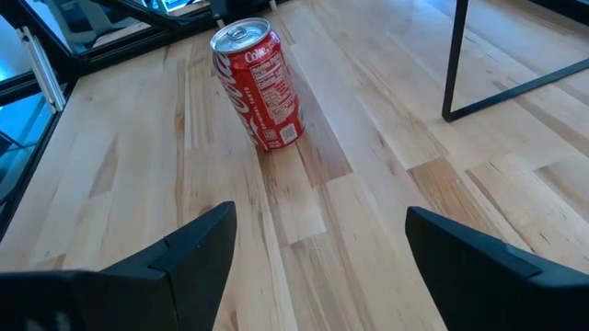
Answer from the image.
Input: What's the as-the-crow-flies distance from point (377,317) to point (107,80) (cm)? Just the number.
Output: 60.3
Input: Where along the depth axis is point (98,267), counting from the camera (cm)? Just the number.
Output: 28.9
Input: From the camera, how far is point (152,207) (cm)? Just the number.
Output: 32.4
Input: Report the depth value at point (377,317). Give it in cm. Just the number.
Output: 20.7
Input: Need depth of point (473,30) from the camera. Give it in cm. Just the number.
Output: 39.0
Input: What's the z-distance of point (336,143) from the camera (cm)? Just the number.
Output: 32.0
